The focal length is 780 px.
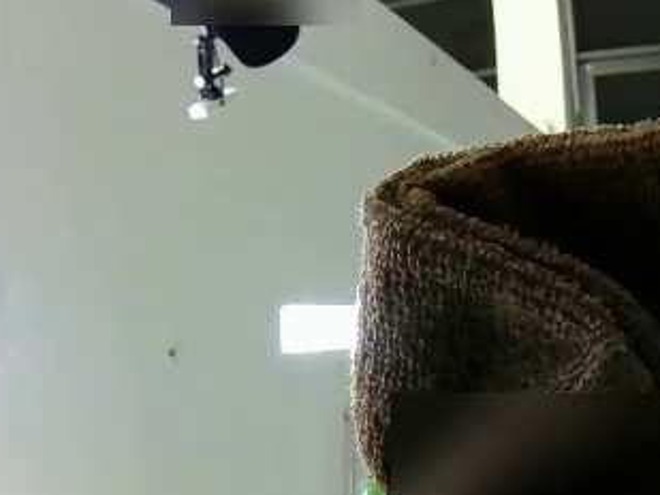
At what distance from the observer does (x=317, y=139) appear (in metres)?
2.897

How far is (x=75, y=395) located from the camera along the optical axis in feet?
6.148

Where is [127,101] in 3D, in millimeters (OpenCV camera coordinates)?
(-555, -409, 2078)

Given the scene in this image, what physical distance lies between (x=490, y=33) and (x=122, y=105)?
488.0cm

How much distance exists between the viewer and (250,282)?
2.523 metres

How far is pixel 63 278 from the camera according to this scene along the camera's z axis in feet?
6.109

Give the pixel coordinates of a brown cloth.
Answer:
(624, 274)

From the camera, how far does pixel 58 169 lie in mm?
1865

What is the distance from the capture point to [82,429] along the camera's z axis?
6.182ft

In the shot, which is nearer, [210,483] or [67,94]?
[67,94]

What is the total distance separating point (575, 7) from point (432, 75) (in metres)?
3.146

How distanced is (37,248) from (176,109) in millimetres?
653

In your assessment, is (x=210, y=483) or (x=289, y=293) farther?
(x=289, y=293)

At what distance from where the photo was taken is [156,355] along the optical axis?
213.7 cm

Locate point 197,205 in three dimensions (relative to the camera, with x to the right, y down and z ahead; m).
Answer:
(-0.395, -0.127, 2.309)

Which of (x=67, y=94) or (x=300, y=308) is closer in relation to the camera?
(x=67, y=94)

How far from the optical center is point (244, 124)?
2528mm

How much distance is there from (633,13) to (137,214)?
207.54 inches
